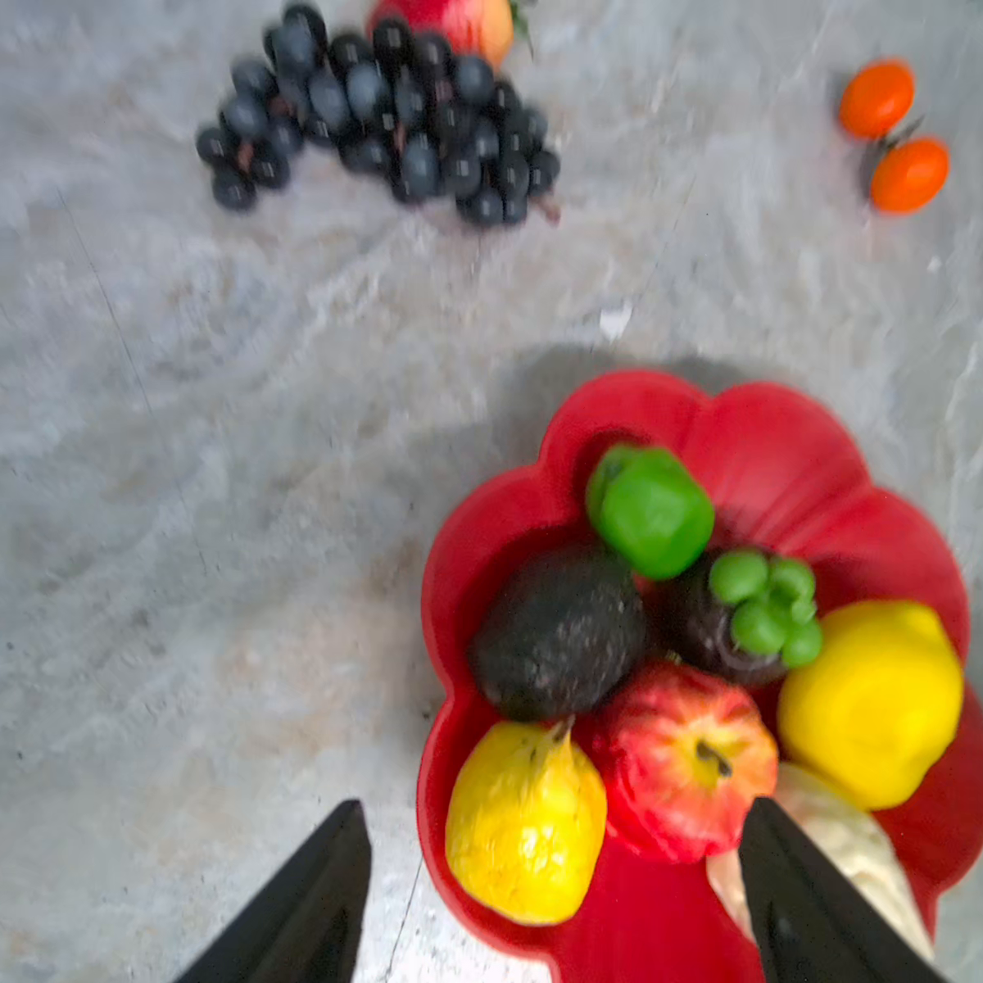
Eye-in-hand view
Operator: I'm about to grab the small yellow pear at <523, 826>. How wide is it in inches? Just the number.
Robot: 1.9
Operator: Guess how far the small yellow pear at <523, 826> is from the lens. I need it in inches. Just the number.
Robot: 6.3
